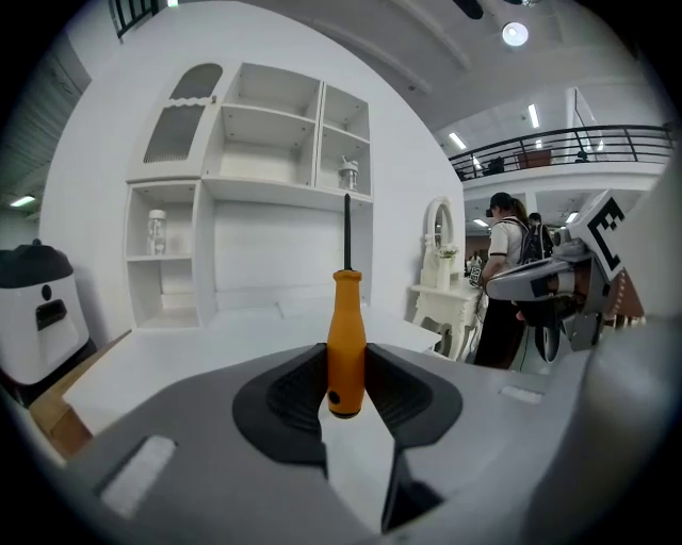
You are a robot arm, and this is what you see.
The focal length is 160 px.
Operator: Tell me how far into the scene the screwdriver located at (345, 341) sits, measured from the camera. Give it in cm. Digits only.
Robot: 9.5
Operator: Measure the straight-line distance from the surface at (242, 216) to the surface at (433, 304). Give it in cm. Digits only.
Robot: 128.7
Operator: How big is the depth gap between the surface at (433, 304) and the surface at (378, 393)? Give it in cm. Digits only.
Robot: 98.7
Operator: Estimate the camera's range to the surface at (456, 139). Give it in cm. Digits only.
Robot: 362.7
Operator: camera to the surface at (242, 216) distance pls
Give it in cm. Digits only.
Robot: 63.3
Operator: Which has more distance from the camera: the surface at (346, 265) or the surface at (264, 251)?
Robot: surface at (264, 251)
